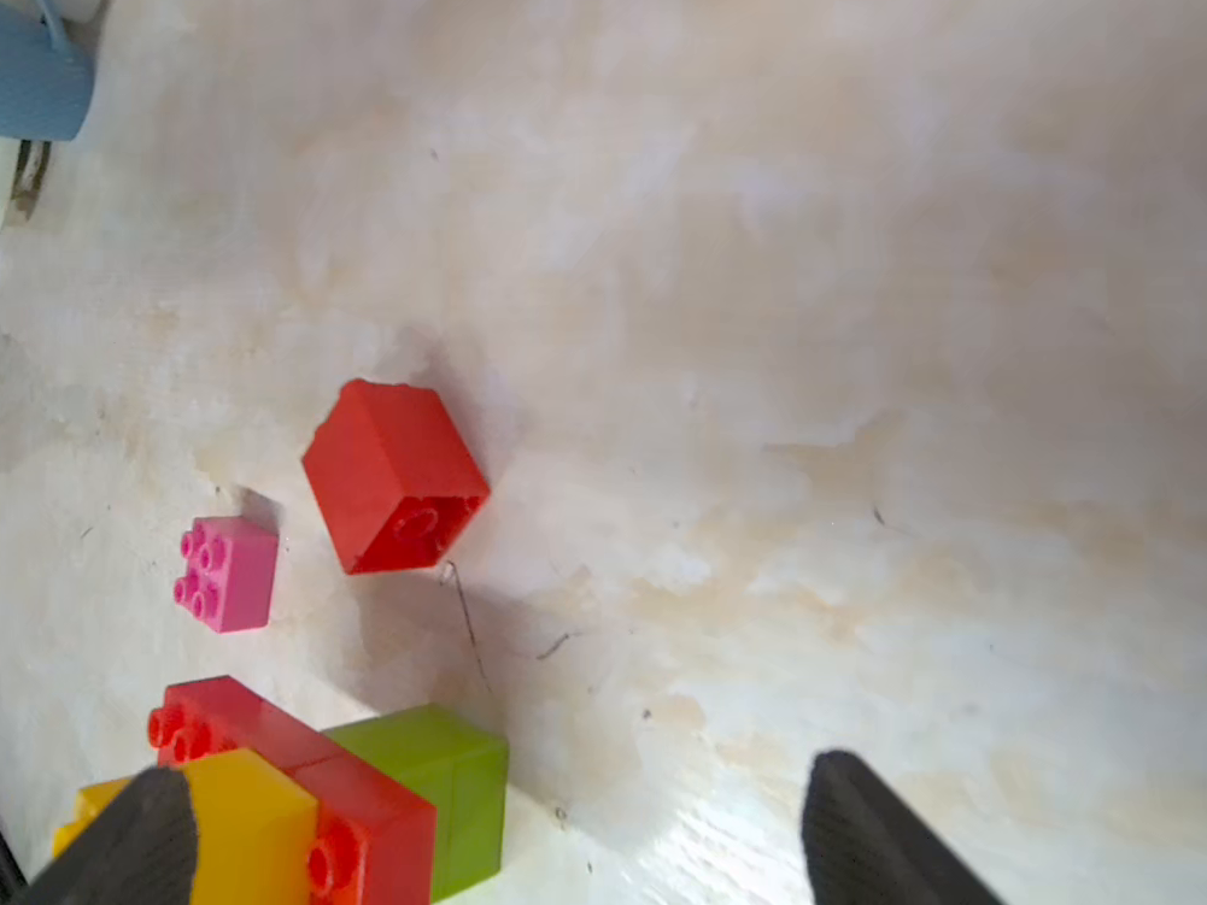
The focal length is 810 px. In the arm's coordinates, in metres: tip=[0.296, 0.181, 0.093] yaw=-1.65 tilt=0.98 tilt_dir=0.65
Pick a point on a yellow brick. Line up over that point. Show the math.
Yellow brick: at (257, 814)
Going straight down, the gripper lands at: (828, 703)
Offset right in the picture ≈ -0.090 m
Offset up in the picture ≈ -0.023 m
Picture right, in the arm's axes = (cos(yaw), sin(yaw)) = (cos(-1.65), sin(-1.65)) = (-0.079, -0.997)
Picture up, in the arm's axes = (-sin(yaw), cos(yaw)) = (0.997, -0.079)
Move = offset right * picture right + offset up * picture up = -0.090 * (-0.079, -0.997) + (-0.023) * (0.997, -0.079) = (-0.016, 0.092) m
New position = tip + move = (0.296, 0.181) + (-0.016, 0.092) = (0.280, 0.273) m
Distance to move = sqrt((-0.016)^2 + 0.092^2) = 0.093 m
Already lined up (within 0.02 m)? 0.093 >= 0.02, so no
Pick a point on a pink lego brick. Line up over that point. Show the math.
Pink lego brick: at (233, 552)
Going straight down, the gripper lands at: (828, 703)
Offset right in the picture ≈ -0.205 m
Offset up in the picture ≈ 0.023 m
Picture right, in the arm's axes = (cos(yaw), sin(yaw)) = (cos(-1.65), sin(-1.65)) = (-0.079, -0.997)
Picture up, in the arm's axes = (-sin(yaw), cos(yaw)) = (0.997, -0.079)
Move = offset right * picture right + offset up * picture up = -0.205 * (-0.079, -0.997) + 0.023 * (0.997, -0.079) = (0.039, 0.203) m
New position = tip + move = (0.296, 0.181) + (0.039, 0.203) = (0.335, 0.384) m
Distance to move = sqrt(0.039^2 + 0.203^2) = 0.207 m
Already lined up (within 0.02 m)? 0.207 >= 0.02, so no
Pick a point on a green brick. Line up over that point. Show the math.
Green brick: at (426, 748)
Going straight down, the gripper lands at: (828, 703)
Offset right in the picture ≈ -0.096 m
Offset up in the picture ≈ -0.021 m
Picture right, in the arm's axes = (cos(yaw), sin(yaw)) = (cos(-1.65), sin(-1.65)) = (-0.079, -0.997)
Picture up, in the arm's axes = (-sin(yaw), cos(yaw)) = (0.997, -0.079)
Move = offset right * picture right + offset up * picture up = -0.096 * (-0.079, -0.997) + (-0.021) * (0.997, -0.079) = (-0.013, 0.097) m
New position = tip + move = (0.296, 0.181) + (-0.013, 0.097) = (0.283, 0.278) m
Distance to move = sqrt((-0.013)^2 + 0.097^2) = 0.098 m
Already lined up (within 0.02 m)? 0.098 >= 0.02, so no
